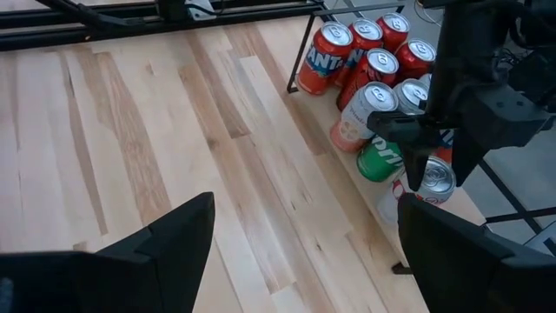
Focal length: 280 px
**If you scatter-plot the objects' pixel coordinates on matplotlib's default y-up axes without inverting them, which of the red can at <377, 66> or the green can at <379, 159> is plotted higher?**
The green can

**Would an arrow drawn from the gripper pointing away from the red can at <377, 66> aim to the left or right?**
Left

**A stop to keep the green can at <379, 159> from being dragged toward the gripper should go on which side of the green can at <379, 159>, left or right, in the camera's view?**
Left

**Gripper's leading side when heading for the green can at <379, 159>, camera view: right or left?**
Right

